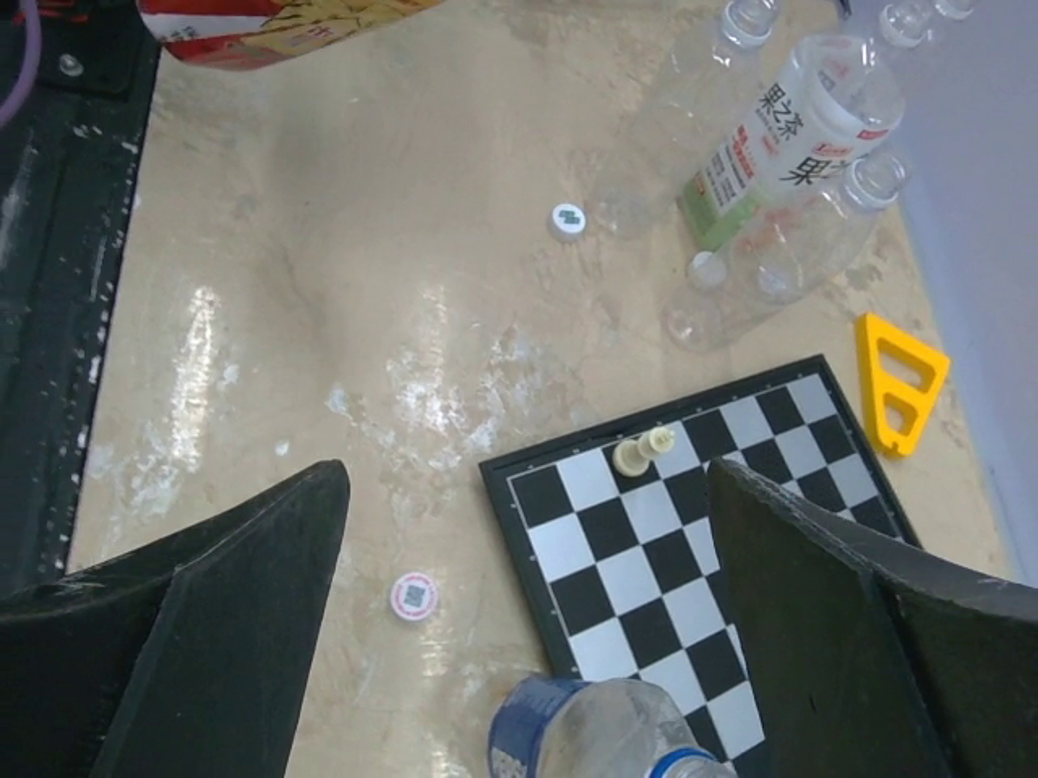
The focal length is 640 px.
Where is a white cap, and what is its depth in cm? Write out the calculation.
Location: (412, 595)
Edges: (413, 572), (413, 621)
Size in the image = 621 - 572 = 49 px
True size ~ 2.8 cm
Depth = focal length * true size / size in the image = 640 * 2.8 / 49 = 36.6 cm
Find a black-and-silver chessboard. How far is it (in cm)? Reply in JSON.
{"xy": [613, 555], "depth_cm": 42.1}
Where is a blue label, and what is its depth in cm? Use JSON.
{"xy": [524, 717], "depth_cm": 28.6}
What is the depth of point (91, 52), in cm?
45.1
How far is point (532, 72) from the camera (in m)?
0.58
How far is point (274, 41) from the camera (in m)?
0.29
